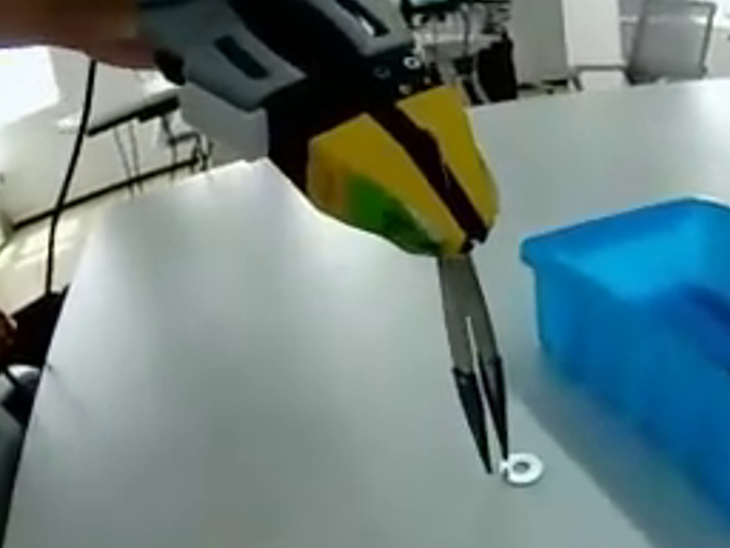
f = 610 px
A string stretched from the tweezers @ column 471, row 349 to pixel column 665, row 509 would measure 8.9 cm.
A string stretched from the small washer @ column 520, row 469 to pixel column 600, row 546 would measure 4.6 cm.
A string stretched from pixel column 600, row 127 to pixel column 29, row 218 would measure 453.6 cm.
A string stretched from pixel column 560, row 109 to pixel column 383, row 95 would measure 65.7 cm.
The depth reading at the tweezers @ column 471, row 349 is 18.3 cm.
